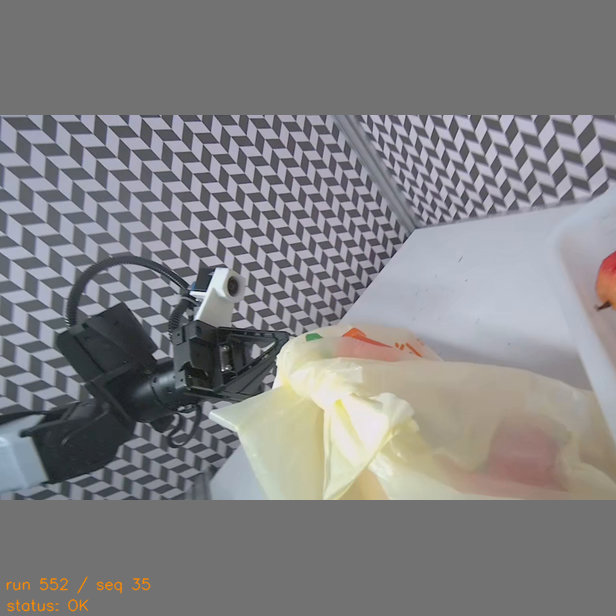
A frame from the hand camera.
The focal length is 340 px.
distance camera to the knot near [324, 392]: 18 centimeters
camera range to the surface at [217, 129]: 73 centimeters
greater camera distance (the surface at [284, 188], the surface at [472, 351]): the surface at [284, 188]
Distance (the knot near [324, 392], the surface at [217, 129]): 68 centimeters
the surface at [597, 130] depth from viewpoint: 40 centimeters
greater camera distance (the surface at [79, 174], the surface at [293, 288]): the surface at [293, 288]
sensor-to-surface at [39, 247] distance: 66 centimeters
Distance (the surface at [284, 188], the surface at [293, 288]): 20 centimeters
